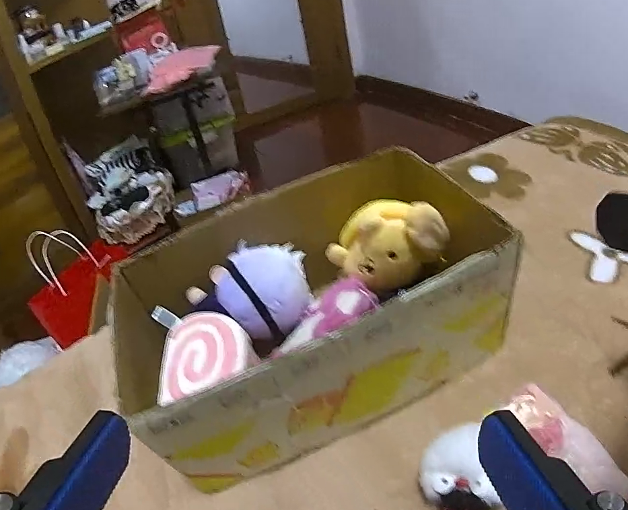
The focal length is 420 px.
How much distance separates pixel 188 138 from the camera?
1.41 metres

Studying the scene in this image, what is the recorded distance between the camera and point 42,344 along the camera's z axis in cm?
76.2

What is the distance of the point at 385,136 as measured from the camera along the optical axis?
174.0 centimetres

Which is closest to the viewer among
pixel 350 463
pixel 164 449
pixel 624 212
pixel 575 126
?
pixel 624 212

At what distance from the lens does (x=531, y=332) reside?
0.29 m

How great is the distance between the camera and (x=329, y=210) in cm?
33.0

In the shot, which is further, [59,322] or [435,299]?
[59,322]

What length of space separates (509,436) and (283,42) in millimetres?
2122

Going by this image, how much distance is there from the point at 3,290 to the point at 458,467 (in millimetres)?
1465

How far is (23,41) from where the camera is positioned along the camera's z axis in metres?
0.82

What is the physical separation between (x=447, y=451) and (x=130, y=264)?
246 millimetres

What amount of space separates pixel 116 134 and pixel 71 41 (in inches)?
16.00

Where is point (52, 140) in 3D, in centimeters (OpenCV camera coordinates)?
(-72.8, -34.1, 97.0)

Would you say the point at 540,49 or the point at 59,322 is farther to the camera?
the point at 540,49

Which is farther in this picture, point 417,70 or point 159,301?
point 417,70

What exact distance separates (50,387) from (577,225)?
22.07 inches

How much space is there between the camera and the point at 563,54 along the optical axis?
113.0 cm

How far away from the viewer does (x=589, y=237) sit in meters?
0.35

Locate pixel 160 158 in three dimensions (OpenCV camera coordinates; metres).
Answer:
(-0.568, -0.370, 1.453)

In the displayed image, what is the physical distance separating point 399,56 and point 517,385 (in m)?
1.94

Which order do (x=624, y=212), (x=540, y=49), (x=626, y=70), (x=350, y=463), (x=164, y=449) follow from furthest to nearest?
(x=540, y=49)
(x=626, y=70)
(x=350, y=463)
(x=164, y=449)
(x=624, y=212)

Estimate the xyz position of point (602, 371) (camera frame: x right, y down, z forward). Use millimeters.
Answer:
(219, 82, 249)

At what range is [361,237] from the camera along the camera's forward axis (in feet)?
0.99
